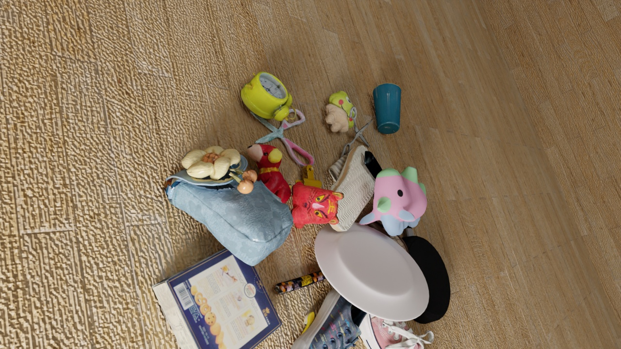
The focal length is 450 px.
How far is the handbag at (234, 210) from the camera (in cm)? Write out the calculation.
Opposite edges: (182, 159), (284, 241)
True span parallel to the image plane: about 19.3 cm
Span in pixels = sqrt((284 - 182)^2 + (241 - 159)^2) = 131 px
Depth = focal length * true span / span in pixels = 450 * 19.3 / 131 = 66.3 cm
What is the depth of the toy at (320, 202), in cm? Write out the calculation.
Opposite edges: (291, 197), (343, 197)
True span parallel to the image plane: about 9.6 cm
Span in pixels = 343 - 291 = 52 px
Depth = focal length * true span / span in pixels = 450 * 9.6 / 52 = 83.1 cm
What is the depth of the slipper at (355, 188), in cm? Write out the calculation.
Opposite edges: (365, 155), (330, 224)
True span parallel to the image plane: about 16.6 cm
Span in pixels = sqrt((365 - 330)^2 + (224 - 155)^2) = 77 px
Depth = focal length * true span / span in pixels = 450 * 16.6 / 77 = 97.0 cm
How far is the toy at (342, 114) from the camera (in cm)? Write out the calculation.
Opposite edges: (340, 90), (340, 132)
True span parallel to the image plane: about 9.8 cm
Span in pixels = 132 - 90 = 42 px
Depth = focal length * true span / span in pixels = 450 * 9.8 / 42 = 105.0 cm
